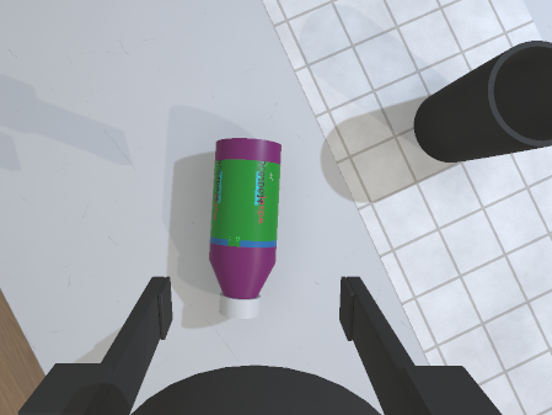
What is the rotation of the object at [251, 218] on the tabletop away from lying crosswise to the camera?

Approx. 87°

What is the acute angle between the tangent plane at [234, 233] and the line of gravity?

Approx. 72°

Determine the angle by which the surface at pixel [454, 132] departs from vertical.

Approx. 1°

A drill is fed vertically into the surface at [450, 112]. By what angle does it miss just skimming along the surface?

Approx. 1°

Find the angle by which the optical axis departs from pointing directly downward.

Approx. 7°

